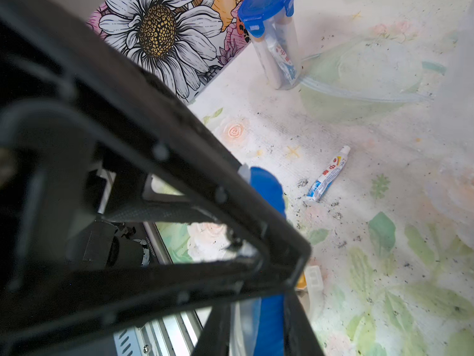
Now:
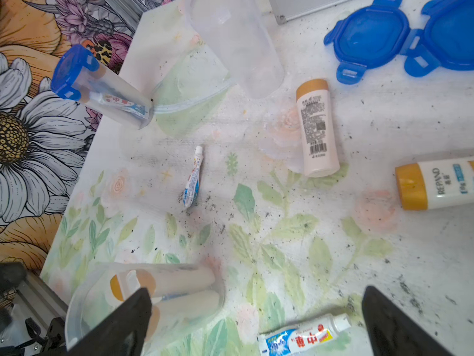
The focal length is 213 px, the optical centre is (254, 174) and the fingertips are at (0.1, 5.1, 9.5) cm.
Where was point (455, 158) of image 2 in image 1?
out of view
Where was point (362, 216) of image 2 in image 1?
out of view
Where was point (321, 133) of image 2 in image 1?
out of view
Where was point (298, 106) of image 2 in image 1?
out of view
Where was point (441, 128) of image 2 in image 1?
out of view
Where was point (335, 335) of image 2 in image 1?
out of view
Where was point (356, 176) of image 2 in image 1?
out of view
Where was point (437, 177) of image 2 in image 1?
out of view
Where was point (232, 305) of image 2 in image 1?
[326, 325]
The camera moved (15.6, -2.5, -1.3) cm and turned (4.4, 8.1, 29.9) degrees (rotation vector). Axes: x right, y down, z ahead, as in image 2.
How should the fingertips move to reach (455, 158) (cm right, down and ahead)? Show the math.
In image 1: out of view, so can't triangulate
Estimated depth ≈ 19.4 cm
Right of the camera = (x - centre x) · depth / focal length = (455 - 254) · 19.4 / 213 = 18.3 cm
Down from the camera = (y - centre y) · depth / focal length = (158 - 174) · 19.4 / 213 = -1.5 cm
Offset = (right, down, depth) - fingertips = (18.3, -1.5, 19.4) - (0.1, 5.1, 9.5) = (18.2, -6.6, 9.9) cm
Between the fingers? no
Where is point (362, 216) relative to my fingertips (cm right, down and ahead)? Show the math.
In image 1: out of view, so can't triangulate
Estimated depth ≈ 23.2 cm
Right of the camera ≈ 11.7 cm
Down from the camera ≈ 4.3 cm
Offset = (right, down, depth) - fingertips = (11.7, 4.3, 23.2) - (0.1, 5.1, 9.5) = (11.6, -0.8, 13.7) cm
Between the fingers? no
